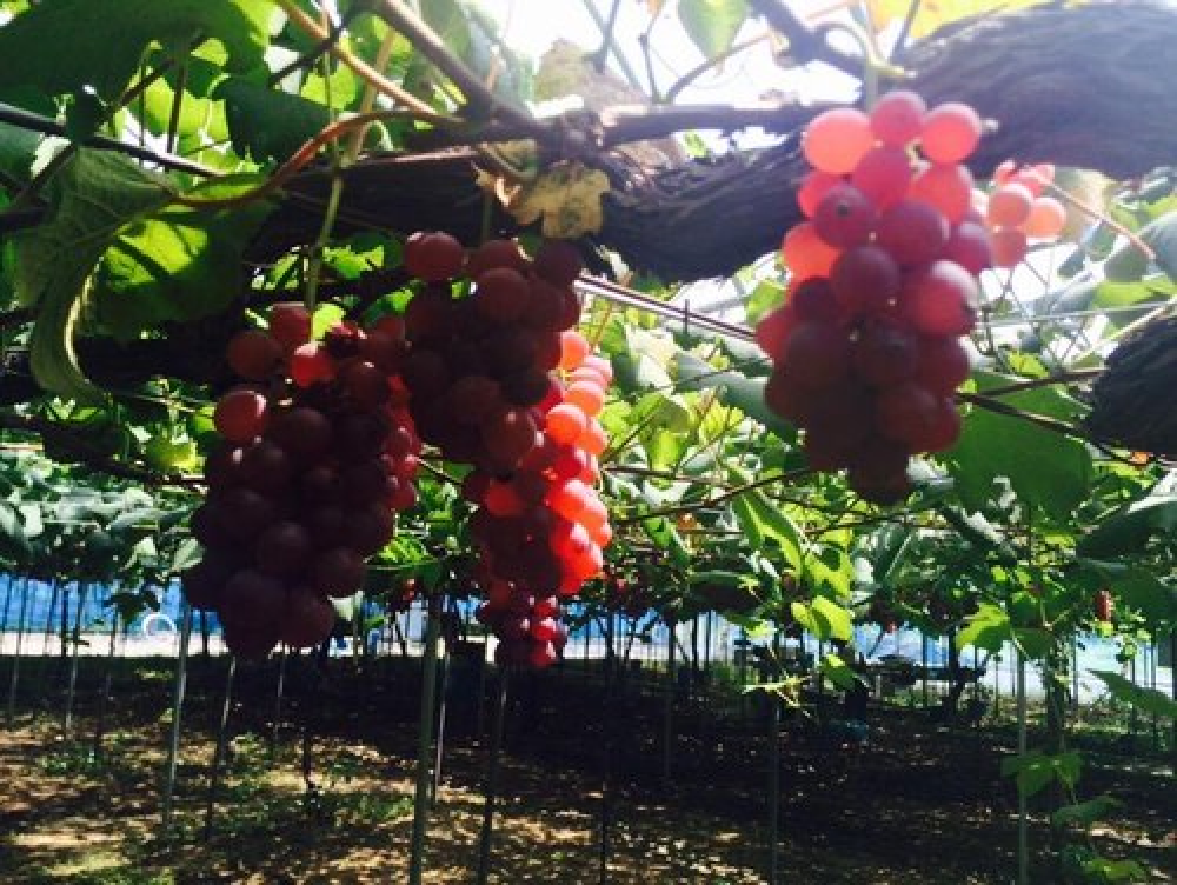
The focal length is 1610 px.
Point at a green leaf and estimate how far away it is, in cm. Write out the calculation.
Position in the image: (76, 255)
Edges: (38, 382), (109, 154)
Span in the image = √((109 − 38)² + (382 − 154)²) = 239 px
Actual span ≈ 12.0 cm
Depth = focal length × actual span ÷ span in the image = 1610 × 12.0 ÷ 239 = 80.8 cm
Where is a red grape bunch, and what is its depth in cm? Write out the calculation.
Position in the image: (514, 422)
Edges: (481, 248), (552, 657)
Span in the image = √((552 − 481)² + (657 − 248)²) = 415 px
Actual span ≈ 20.0 cm
Depth = focal length × actual span ÷ span in the image = 1610 × 20.0 ÷ 415 = 77.6 cm
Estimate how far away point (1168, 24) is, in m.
0.699
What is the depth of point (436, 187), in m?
0.837
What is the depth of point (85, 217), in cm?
79.8
